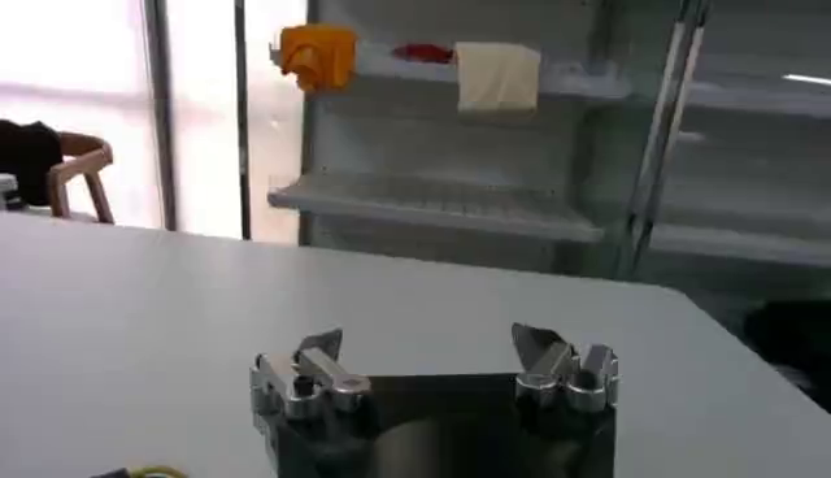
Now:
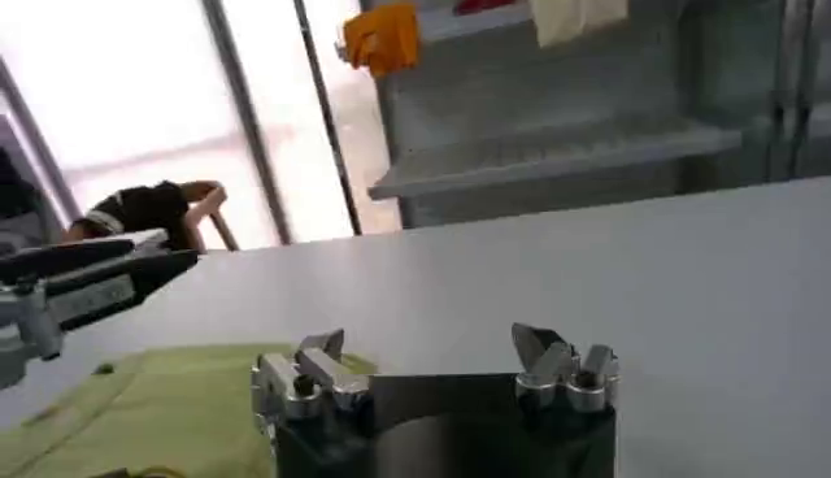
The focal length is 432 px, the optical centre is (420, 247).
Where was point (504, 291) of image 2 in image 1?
[351, 324]
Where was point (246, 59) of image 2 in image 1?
[175, 26]
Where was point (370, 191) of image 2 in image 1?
[271, 197]
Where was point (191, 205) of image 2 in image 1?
[65, 158]
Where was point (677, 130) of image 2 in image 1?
[558, 215]
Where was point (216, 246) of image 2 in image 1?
[83, 211]
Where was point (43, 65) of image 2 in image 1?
out of view
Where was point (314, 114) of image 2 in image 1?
[235, 105]
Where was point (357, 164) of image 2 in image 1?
[264, 167]
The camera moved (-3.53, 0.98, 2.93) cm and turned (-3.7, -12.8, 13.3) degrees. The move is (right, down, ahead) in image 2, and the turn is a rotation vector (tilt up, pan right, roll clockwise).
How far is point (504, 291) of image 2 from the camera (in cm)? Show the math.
Match in image 1: (351, 324)
Lens distortion: small
Without the rotation = (351, 324) rotated by (3.7, 12.8, -13.3) degrees = (464, 298)
Disparity in x = 464 − 504 = -40 px
Pixels from centre = 464 − 420 = 44 px
Depth = (focal length × move right − pixels from centre × move ahead) / disparity = (432 × (-3.53) − 44 × 2.93) / (-40) = (-1524.96 − 128.92) / (-40) = -1653.88 / (-40) = 41.3 cm
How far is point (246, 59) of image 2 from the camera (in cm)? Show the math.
Match in image 1: (175, 26)
Lens distortion: small
Without the rotation = (175, 26) rotated by (3.7, 12.8, -13.3) degrees = (242, 63)
Disparity in x = 242 − 246 = -4 px, too small to triangulate
Estimated depth ≈ 176.4 cm
